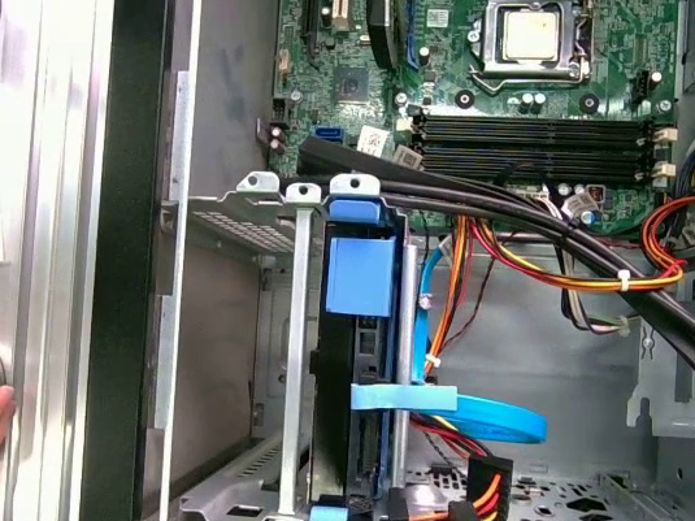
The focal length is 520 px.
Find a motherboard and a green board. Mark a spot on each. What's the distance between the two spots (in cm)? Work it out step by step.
Motherboard: pixel (525, 96), depth ≈ 30.6 cm
Green board: pixel (634, 31), depth ≈ 30.9 cm
Difference in the image plane ≈ 8.0 cm
Depth difference = 30.9 − 30.6 = 0.3 cm
Total distance = √(difference in the image plane² + depth difference²) = √(8.0² + 0.3²) = 8.0 cm
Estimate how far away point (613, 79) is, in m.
0.309
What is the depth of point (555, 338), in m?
0.324
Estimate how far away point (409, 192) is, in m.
0.246
